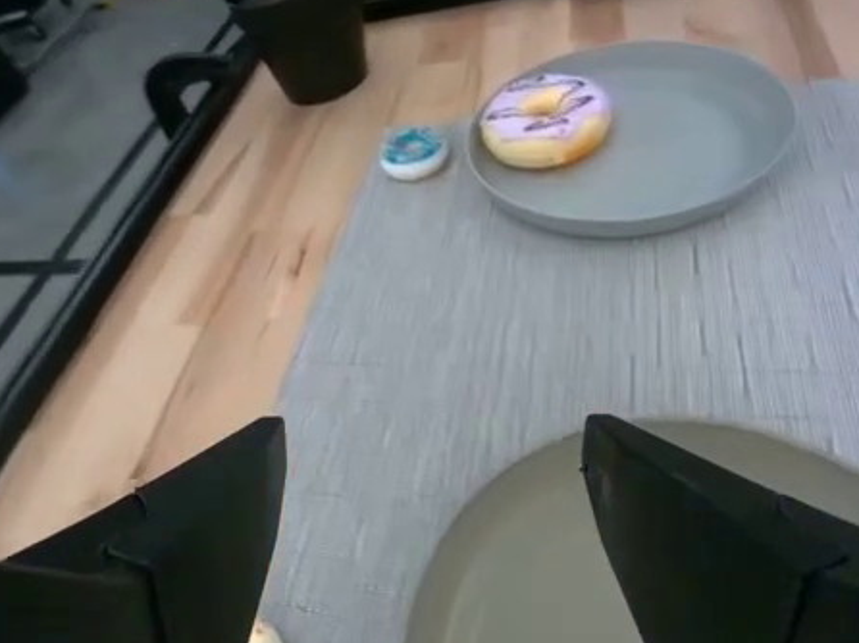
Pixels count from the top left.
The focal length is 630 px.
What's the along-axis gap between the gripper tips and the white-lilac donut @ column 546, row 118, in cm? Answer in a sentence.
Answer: Moving straight along its axis, the tool tip reaches the level of the white-lilac donut @ column 546, row 118 after 33 cm.
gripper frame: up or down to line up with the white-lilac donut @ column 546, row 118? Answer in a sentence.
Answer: In the end effector's frame, pointing straight at the white-lilac donut @ column 546, row 118 requires the gripper to move up.
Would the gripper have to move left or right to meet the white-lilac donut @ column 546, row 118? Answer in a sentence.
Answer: To center on the white-lilac donut @ column 546, row 118, the arm must translate right.
